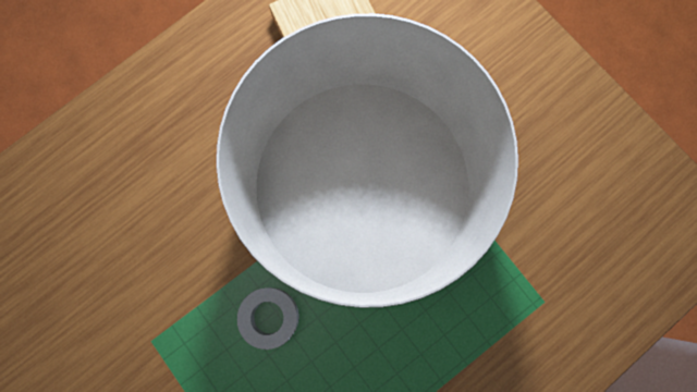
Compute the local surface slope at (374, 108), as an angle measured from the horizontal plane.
approximately 0°

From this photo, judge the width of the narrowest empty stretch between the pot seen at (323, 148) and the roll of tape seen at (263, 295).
approximately 0.9 in

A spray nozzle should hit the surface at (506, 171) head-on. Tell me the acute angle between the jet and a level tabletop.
approximately 1°

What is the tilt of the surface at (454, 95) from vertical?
approximately 2°

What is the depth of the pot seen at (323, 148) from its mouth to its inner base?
approximately 5.2 in

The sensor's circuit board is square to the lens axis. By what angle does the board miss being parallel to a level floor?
approximately 9°

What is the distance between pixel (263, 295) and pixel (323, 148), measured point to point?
approximately 6.4 in

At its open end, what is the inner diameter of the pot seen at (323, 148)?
approximately 9.0 in

